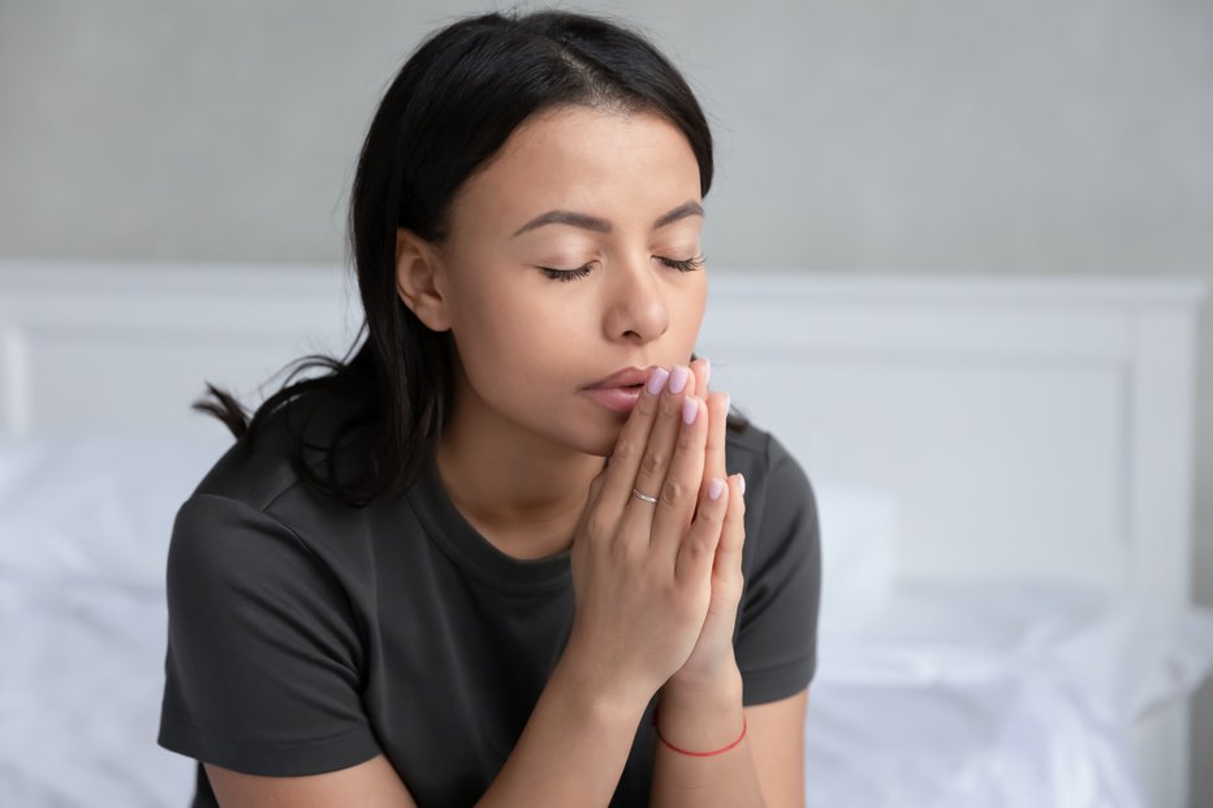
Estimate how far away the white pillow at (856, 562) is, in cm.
196.7
